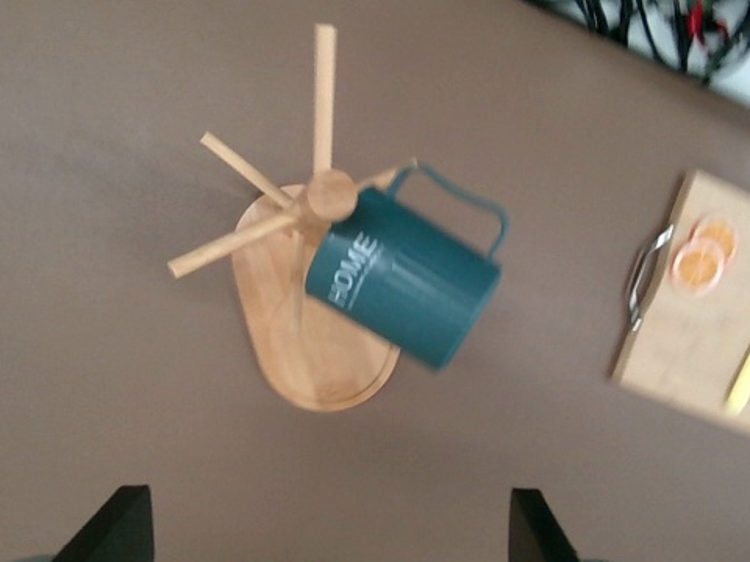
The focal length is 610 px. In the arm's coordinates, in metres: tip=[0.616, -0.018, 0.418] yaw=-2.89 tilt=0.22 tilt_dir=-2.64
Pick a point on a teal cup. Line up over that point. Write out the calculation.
Teal cup: at (386, 269)
Going straight down, the gripper lands at: (267, 348)
Gap right in the image ≈ 0.058 m
Gap up in the image ≈ 0.071 m
Image right, in the arm's axes = (cos(yaw), sin(yaw)) = (cos(-2.89), sin(-2.89)) = (-0.969, -0.249)
Image up, in the arm's axes = (-sin(yaw), cos(yaw)) = (0.249, -0.969)
Move = gap right × image right + gap up × image up = 0.058 × (-0.969, -0.249) + 0.071 × (0.249, -0.969) = (-0.039, -0.083) m
New position = tip + move = (0.616, -0.018) + (-0.039, -0.083) = (0.577, -0.101) m
Length of the move = √((-0.039)² + (-0.083)²) = 0.092 m
Lined up before the move (within 0.02 m)? 0.092 ≥ 0.02, so no
